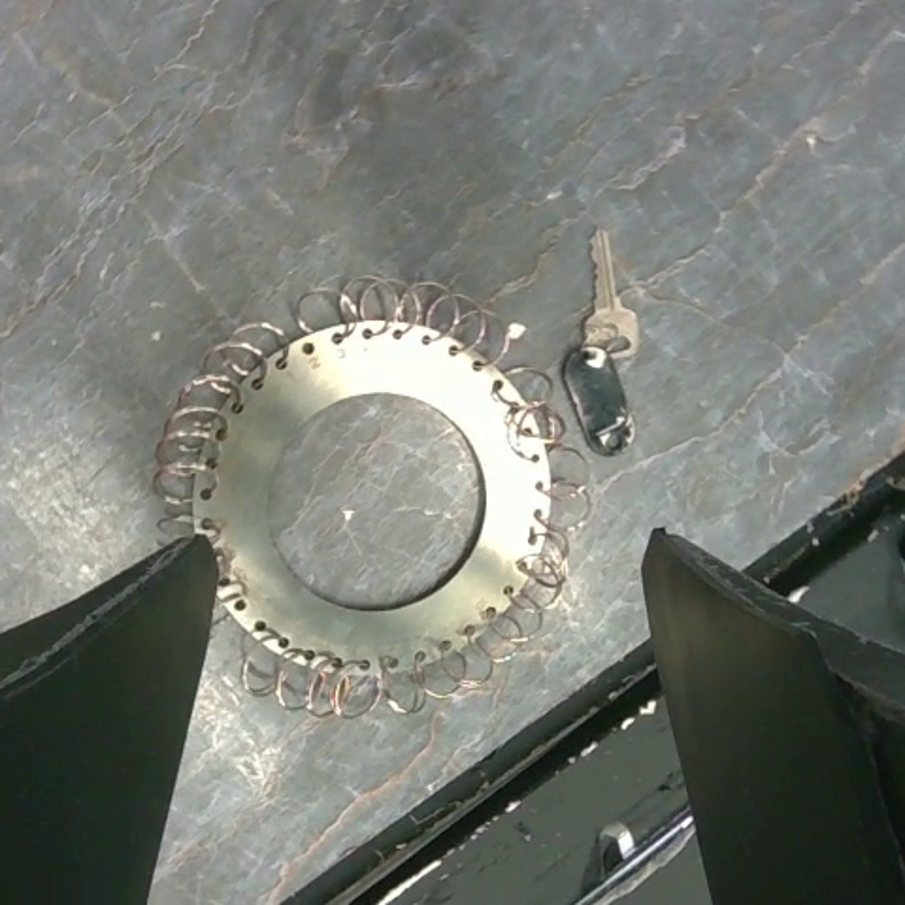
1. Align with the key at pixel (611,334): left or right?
right
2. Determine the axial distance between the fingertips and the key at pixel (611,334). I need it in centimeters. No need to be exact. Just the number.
17
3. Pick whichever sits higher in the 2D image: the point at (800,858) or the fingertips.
the fingertips
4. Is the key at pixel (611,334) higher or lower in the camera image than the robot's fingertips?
higher
